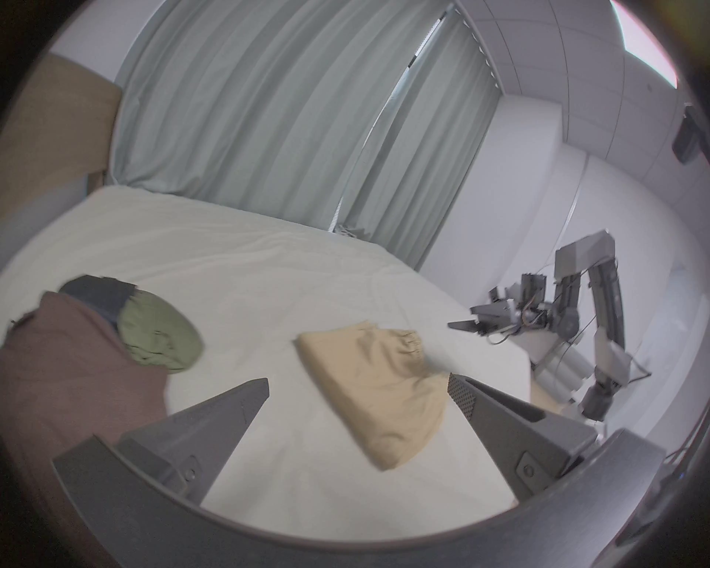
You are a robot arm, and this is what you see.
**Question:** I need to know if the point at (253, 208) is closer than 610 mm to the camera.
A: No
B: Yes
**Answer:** A

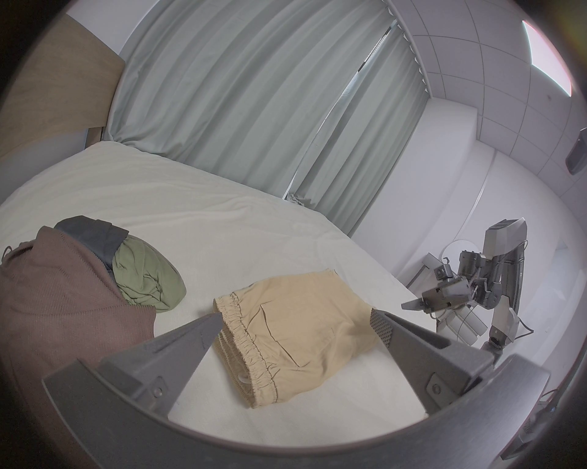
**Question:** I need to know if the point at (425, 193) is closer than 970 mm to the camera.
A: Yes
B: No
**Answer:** B

